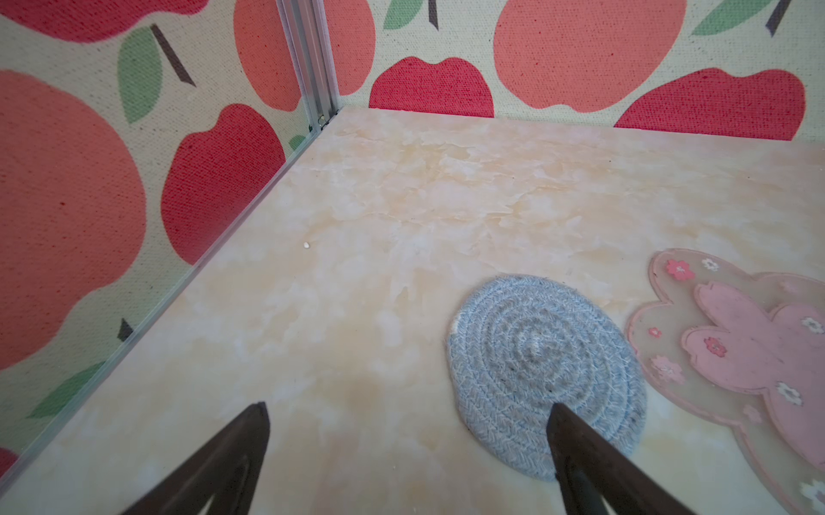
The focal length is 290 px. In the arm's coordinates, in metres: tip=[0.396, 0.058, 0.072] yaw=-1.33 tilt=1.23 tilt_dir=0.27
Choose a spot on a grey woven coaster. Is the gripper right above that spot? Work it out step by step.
Grey woven coaster: at (537, 349)
Where the gripper would land: (412, 460)
Gap right in the picture ≈ 0.074 m
Gap up in the picture ≈ 0.049 m
Picture right, in the arm's axes = (cos(yaw), sin(yaw)) = (cos(-1.33), sin(-1.33)) = (0.238, -0.971)
Picture up, in the arm's axes = (-sin(yaw), cos(yaw)) = (0.971, 0.238)
Move = gap right · picture right + gap up · picture up = 0.074 · (0.238, -0.971) + 0.049 · (0.971, 0.238) = (0.065, -0.060) m
New position = tip + move = (0.396, 0.058) + (0.065, -0.060) = (0.461, -0.002) m
Distance to move = √(0.065² + (-0.060)²) = 0.088 m
Lined up (within 0.02 m)? 0.088 ≥ 0.02, so no
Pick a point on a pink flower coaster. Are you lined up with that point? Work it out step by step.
Pink flower coaster: at (728, 344)
Where the gripper would land: (412, 460)
Gap right in the picture ≈ 0.186 m
Gap up in the picture ≈ 0.050 m
Picture right, in the arm's axes = (cos(yaw), sin(yaw)) = (cos(-1.33), sin(-1.33)) = (0.238, -0.971)
Picture up, in the arm's axes = (-sin(yaw), cos(yaw)) = (0.971, 0.238)
Move = gap right · picture right + gap up · picture up = 0.186 · (0.238, -0.971) + 0.050 · (0.971, 0.238) = (0.093, -0.169) m
New position = tip + move = (0.396, 0.058) + (0.093, -0.169) = (0.489, -0.111) m
Distance to move = √(0.093² + (-0.169)²) = 0.193 m
Lined up (within 0.02 m)? 0.193 ≥ 0.02, so no
